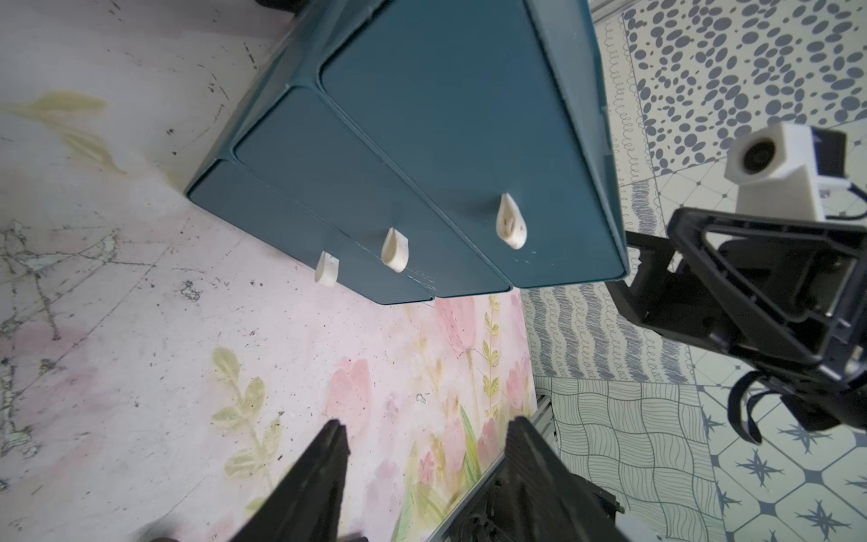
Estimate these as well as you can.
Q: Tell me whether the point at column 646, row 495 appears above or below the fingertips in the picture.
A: below
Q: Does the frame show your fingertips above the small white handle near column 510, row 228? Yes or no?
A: no
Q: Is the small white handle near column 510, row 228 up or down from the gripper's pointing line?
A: up
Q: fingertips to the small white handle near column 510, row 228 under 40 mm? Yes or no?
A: no
